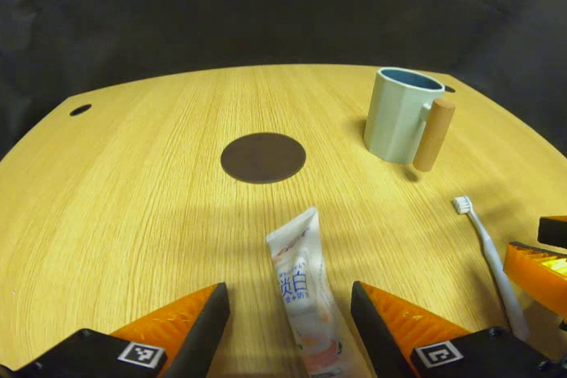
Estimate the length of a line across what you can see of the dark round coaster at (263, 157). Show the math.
Real size: about 9.3 cm
Edges: (220, 158), (306, 158)
Apparent size = 306 - 220 = 86 px
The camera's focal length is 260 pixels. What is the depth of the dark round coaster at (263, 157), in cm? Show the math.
Depth = focal length * real size / apparent size = 260 * 9.3 / 86 = 28.1 cm
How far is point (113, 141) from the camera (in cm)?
30.0
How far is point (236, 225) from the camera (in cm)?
20.6
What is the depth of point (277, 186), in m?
0.24
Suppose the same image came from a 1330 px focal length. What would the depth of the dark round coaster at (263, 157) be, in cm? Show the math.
Depth = focal length * real size / apparent size = 1330 * 9.3 / 86 = 143.8 cm
